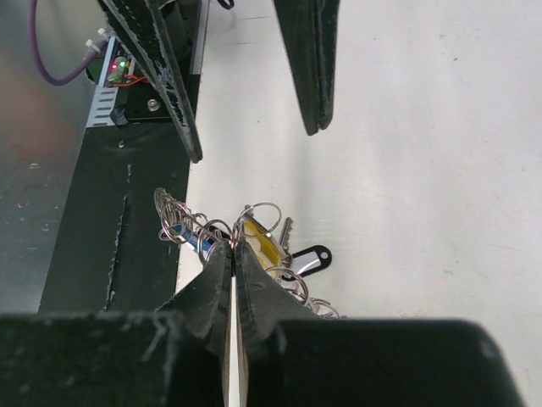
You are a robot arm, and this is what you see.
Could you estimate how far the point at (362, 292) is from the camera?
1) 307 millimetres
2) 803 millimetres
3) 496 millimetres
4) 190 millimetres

1)

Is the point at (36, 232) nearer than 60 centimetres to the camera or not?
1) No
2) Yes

2)

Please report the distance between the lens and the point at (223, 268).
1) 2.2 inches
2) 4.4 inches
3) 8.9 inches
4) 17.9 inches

2)

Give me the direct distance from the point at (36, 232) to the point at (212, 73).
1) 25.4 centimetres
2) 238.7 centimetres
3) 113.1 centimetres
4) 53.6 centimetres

1)

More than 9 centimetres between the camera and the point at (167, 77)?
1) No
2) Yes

2)

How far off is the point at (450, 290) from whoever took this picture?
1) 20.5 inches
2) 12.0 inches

2)

